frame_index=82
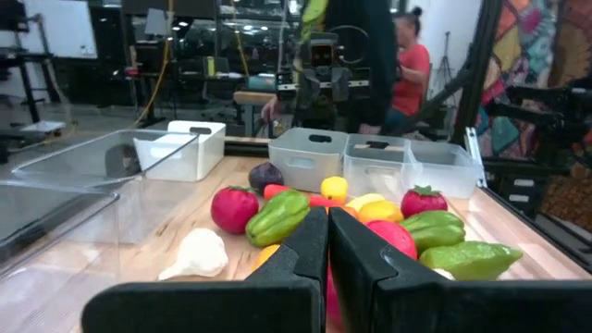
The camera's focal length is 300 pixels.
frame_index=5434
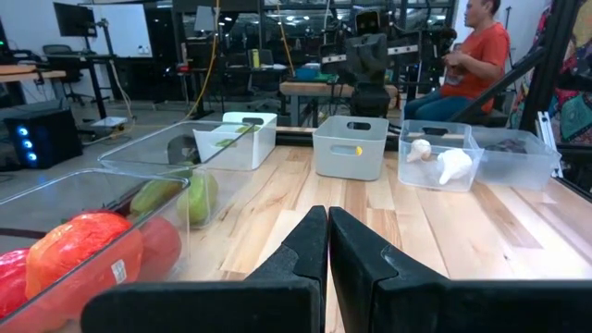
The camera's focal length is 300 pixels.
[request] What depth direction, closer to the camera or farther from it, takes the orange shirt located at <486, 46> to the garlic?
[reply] closer
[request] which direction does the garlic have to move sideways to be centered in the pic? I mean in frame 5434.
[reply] left
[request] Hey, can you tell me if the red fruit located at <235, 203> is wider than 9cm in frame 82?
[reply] no
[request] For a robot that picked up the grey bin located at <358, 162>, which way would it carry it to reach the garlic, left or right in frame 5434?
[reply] right
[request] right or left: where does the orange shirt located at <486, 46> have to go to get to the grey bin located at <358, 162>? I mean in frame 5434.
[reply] left
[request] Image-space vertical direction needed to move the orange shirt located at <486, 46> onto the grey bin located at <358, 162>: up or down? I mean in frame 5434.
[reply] down
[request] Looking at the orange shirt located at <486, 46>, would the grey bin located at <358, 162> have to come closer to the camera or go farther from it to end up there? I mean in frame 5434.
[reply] farther
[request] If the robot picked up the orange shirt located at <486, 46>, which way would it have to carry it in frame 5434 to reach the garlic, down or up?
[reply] down
